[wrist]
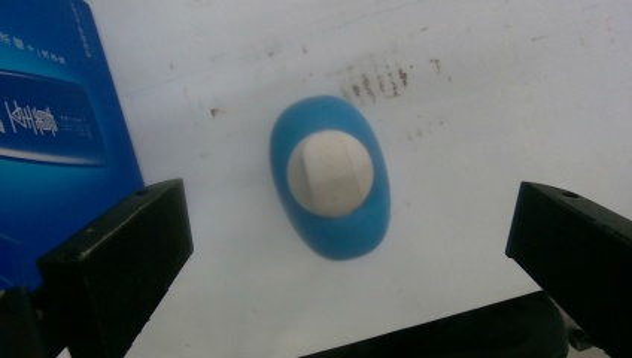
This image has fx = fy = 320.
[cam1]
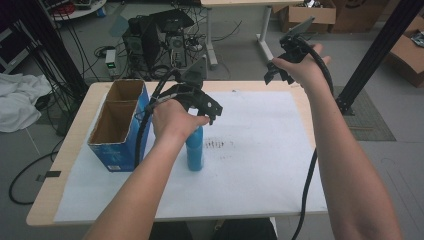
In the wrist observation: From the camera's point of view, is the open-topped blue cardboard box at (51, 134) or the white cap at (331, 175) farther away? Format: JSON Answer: {"value": "open-topped blue cardboard box"}
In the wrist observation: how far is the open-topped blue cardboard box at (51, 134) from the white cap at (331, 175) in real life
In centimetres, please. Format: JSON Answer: {"value_cm": 20.6}
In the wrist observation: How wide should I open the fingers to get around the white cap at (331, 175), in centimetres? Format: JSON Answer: {"value_cm": 3.2}
